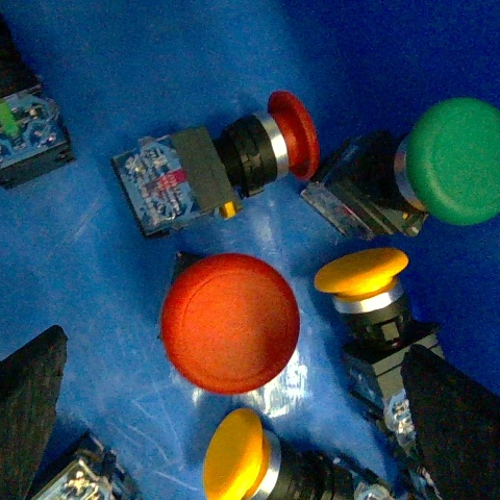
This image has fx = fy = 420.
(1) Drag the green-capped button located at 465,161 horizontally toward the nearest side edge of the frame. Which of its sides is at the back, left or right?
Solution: left
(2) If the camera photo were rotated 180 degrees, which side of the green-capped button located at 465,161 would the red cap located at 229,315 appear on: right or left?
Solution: right
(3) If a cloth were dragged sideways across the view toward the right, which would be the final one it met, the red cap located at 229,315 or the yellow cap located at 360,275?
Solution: the yellow cap
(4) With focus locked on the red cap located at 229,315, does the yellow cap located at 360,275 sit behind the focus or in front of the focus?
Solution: behind the focus
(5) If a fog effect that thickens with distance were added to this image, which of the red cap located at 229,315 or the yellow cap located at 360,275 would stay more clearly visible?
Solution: the red cap
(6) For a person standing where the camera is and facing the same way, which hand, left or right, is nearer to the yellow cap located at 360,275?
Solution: right
